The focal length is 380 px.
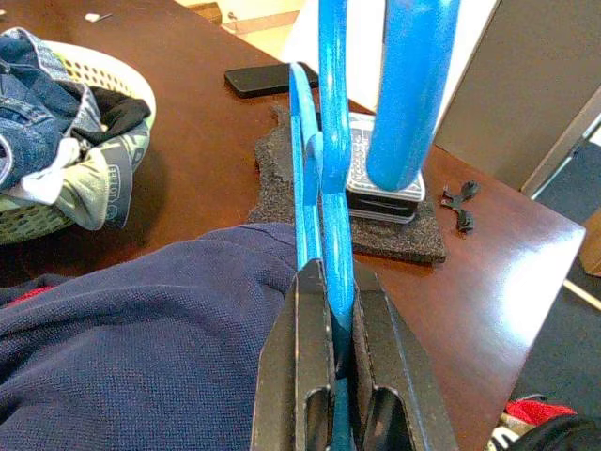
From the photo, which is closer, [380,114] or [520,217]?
[380,114]

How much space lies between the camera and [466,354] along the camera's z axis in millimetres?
319

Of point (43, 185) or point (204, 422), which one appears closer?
point (204, 422)

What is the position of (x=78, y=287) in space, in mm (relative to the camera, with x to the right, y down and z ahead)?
(-89, 27, 152)

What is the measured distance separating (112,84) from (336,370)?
450mm

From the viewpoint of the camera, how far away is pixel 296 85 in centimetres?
15.7

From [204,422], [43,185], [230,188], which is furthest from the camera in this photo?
[230,188]

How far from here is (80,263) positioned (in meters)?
0.33

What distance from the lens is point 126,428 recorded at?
11.7 centimetres

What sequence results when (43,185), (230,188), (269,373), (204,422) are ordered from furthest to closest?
(230,188) > (43,185) > (204,422) > (269,373)

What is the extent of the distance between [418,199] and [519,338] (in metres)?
0.15

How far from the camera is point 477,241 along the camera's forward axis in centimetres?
41.3

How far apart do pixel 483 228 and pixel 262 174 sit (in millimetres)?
257

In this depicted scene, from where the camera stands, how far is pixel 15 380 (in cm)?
12.9

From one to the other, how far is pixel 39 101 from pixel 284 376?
41.3cm

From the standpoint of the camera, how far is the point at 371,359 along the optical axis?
6.9cm

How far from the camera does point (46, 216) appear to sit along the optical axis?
314 millimetres

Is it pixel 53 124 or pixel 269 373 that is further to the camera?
pixel 53 124

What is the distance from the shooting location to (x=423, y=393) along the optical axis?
65 millimetres

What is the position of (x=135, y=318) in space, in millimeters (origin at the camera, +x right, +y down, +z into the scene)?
(-63, 38, 145)

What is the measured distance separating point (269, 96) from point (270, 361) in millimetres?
557

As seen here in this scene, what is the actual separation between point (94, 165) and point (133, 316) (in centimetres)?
20.5

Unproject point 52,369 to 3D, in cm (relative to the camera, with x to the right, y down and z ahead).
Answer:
(-8.3, 5.0, 12.7)
